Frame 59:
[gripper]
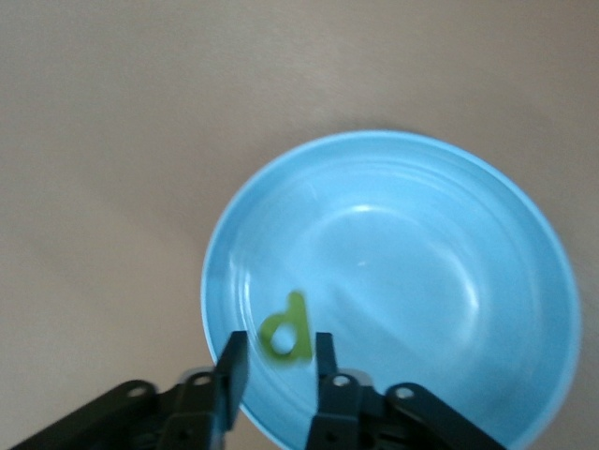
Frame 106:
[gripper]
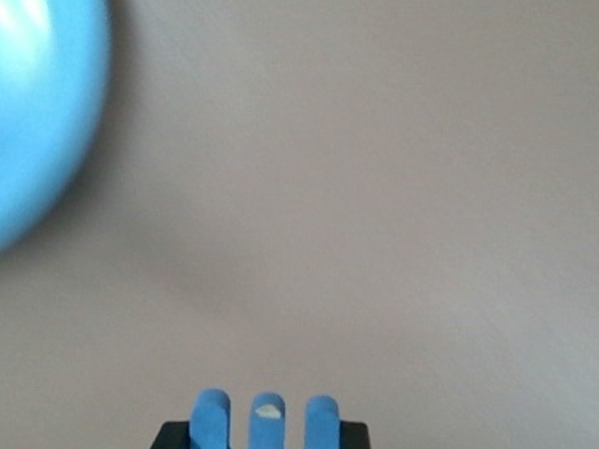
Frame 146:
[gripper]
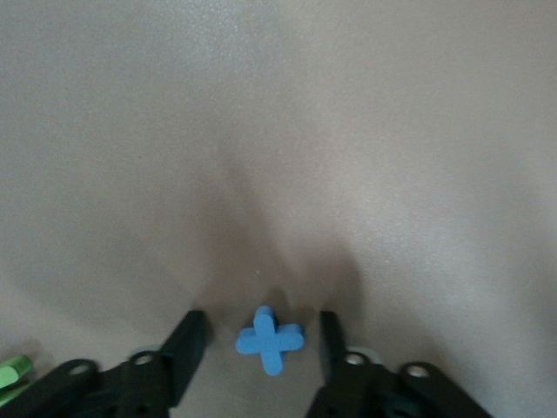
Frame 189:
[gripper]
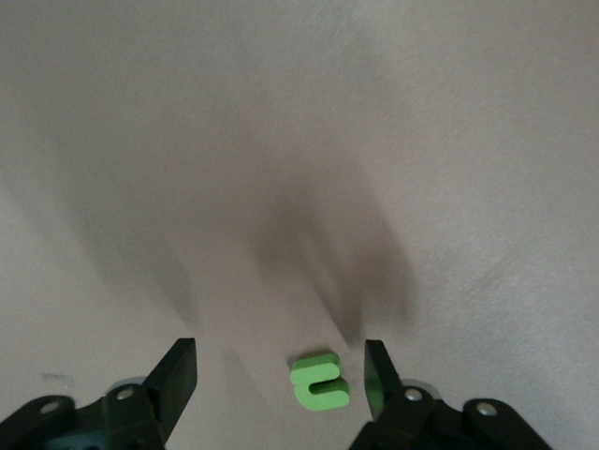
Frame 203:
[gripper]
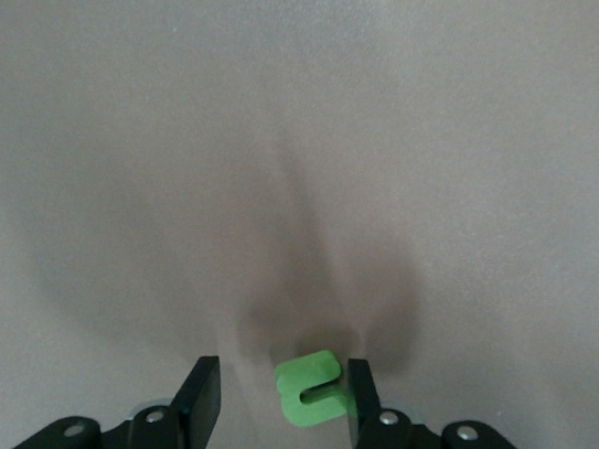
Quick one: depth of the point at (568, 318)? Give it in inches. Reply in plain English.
Maybe 6 inches.
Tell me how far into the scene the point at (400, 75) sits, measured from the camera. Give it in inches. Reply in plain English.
Around 6 inches.
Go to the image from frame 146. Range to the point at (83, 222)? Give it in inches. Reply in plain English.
6 inches or so.
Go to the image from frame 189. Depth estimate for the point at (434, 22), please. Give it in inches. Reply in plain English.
Estimated at 5 inches.
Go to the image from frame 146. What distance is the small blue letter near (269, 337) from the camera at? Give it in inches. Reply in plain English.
Roughly 6 inches from the viewpoint.
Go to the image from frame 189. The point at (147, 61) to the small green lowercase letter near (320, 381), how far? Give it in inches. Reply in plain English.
About 7 inches, straight-line.
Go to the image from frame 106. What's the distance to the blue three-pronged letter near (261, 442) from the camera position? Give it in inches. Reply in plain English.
The blue three-pronged letter near (261, 442) sits about 6 inches away.
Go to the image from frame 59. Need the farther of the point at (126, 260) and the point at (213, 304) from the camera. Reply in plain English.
It's the point at (126, 260).
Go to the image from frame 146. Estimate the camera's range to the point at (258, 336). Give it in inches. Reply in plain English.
The camera is 6 inches from the point at (258, 336).
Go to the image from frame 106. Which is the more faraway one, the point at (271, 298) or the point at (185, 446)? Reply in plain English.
The farther one is the point at (271, 298).
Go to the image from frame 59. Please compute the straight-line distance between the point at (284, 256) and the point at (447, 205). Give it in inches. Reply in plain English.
Roughly 4 inches in a straight line.
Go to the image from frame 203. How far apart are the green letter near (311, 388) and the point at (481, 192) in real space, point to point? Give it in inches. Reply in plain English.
Best guess: 4 inches.
